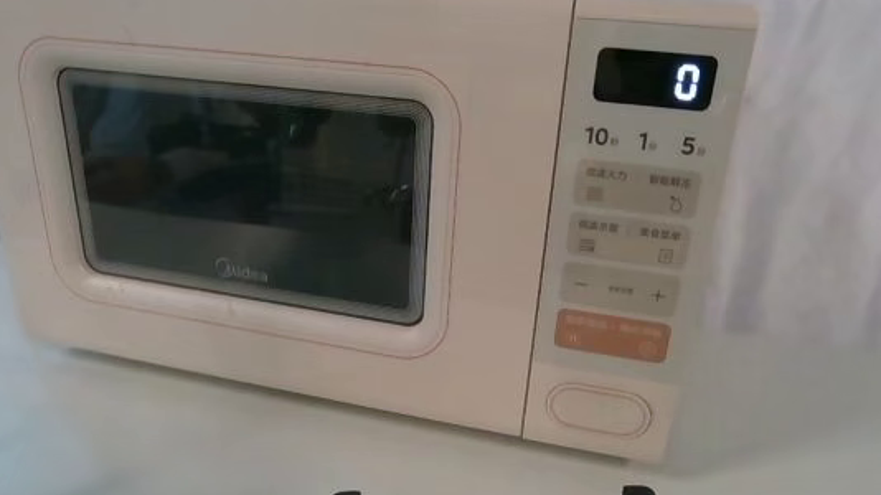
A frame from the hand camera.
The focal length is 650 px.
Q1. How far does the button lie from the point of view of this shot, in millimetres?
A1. It's about 361 millimetres away.

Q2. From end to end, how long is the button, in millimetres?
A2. About 56 millimetres.

